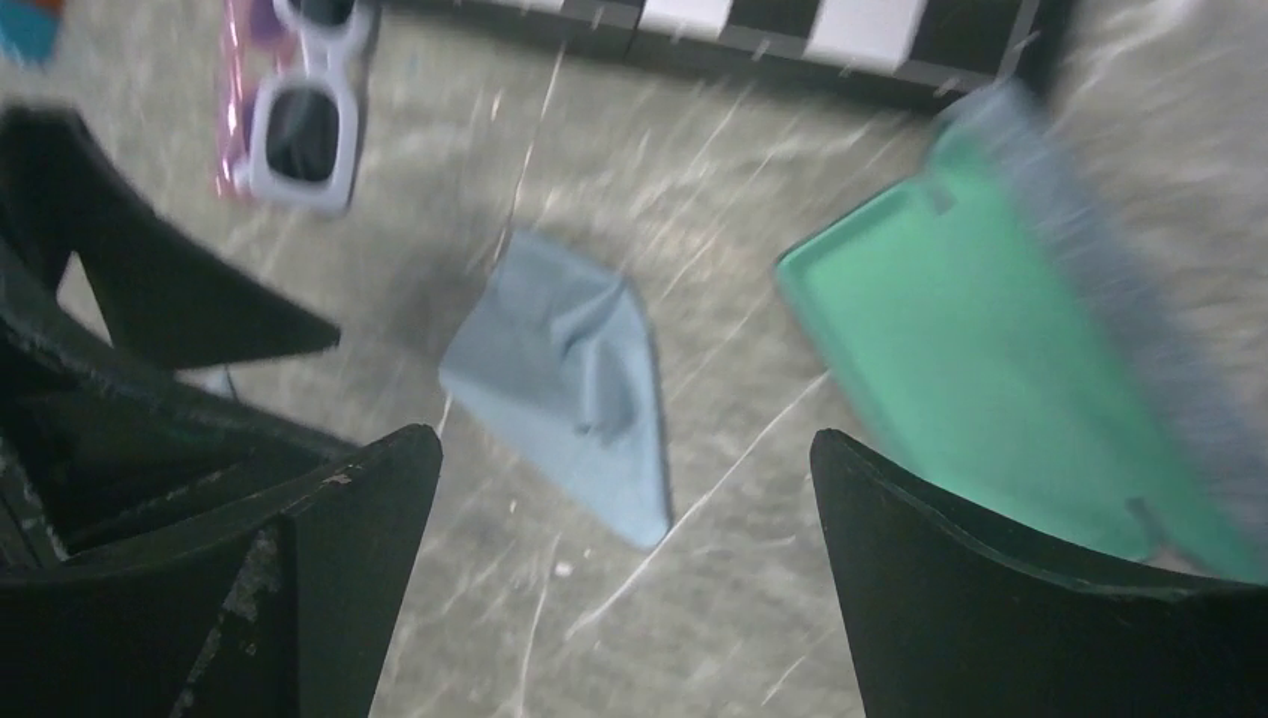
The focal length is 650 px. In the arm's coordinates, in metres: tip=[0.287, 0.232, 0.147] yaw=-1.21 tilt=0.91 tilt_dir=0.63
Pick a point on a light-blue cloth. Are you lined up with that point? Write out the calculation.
Light-blue cloth: pixel (548, 367)
Where the gripper would land if lowered straight down: (737, 397)
Error right in the image ≈ -0.089 m
Error up in the image ≈ 0.012 m
Image right, in the arm's axes = (cos(yaw), sin(yaw)) = (cos(-1.21), sin(-1.21)) = (0.353, -0.936)
Image up, in the arm's axes = (-sin(yaw), cos(yaw)) = (0.936, 0.353)
Move = error right × image right + error up × image up = -0.089 × (0.353, -0.936) + 0.012 × (0.936, 0.353) = (-0.020, 0.088) m
Target = tip + move = (0.287, 0.232) + (-0.020, 0.088) = (0.267, 0.320) m
Length of the move = √((-0.020)² + 0.088²) = 0.090 m
Lined up (within 0.02 m)? 0.090 ≥ 0.02, so no
